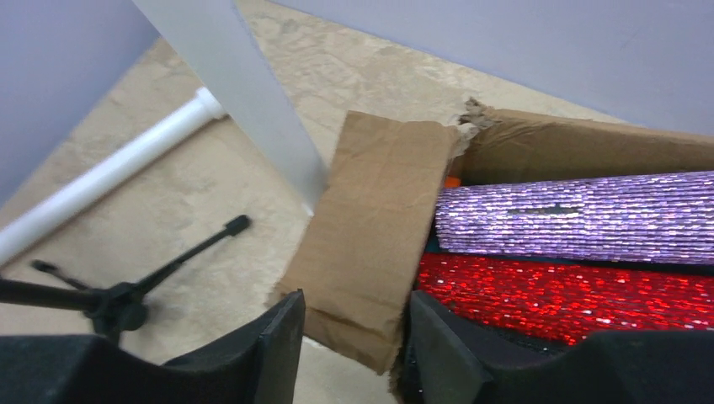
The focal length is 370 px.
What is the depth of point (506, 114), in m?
0.181
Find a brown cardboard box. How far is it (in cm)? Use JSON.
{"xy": [355, 260], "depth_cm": 16.4}
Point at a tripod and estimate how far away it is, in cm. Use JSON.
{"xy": [112, 306], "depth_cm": 27.6}
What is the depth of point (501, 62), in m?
0.333
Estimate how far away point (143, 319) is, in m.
0.287
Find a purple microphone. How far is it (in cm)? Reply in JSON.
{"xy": [633, 218], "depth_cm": 14.7}
